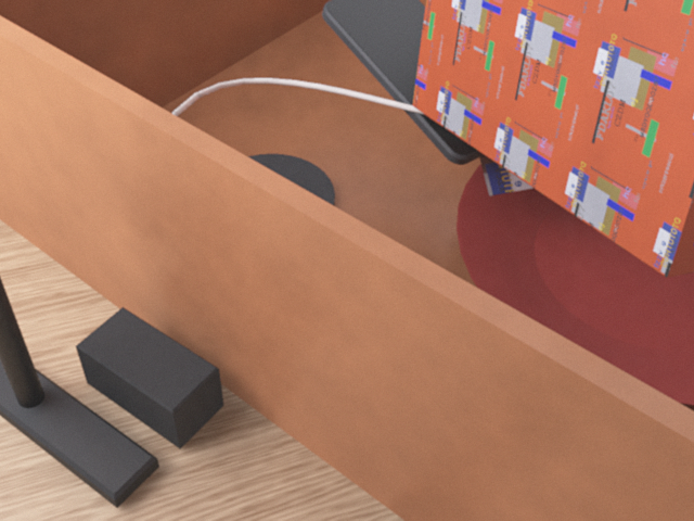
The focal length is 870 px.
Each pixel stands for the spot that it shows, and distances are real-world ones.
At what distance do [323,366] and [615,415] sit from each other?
5.88 inches

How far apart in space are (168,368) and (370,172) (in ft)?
0.77

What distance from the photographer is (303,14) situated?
0.75 meters

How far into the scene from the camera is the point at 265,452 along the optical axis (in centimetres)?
46.0

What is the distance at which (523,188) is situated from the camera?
53.8 cm

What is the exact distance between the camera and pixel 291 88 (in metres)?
0.69

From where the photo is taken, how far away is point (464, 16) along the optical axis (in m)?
0.45

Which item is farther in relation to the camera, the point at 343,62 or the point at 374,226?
the point at 343,62

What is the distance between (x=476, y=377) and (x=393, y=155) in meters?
0.33

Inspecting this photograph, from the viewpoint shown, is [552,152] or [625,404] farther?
[552,152]

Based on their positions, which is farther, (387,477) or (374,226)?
(374,226)

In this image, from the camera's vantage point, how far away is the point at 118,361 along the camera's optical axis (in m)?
0.45

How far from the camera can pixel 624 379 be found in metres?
0.29

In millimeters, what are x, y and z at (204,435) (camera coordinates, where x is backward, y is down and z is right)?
(-466, 95, -77)

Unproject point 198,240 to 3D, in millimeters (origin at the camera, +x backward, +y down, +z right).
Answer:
(-411, -10, -70)

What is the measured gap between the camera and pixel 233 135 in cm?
64.5

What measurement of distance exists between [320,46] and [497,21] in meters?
0.32

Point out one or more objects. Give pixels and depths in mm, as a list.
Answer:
- block [151, 377]: 448 mm
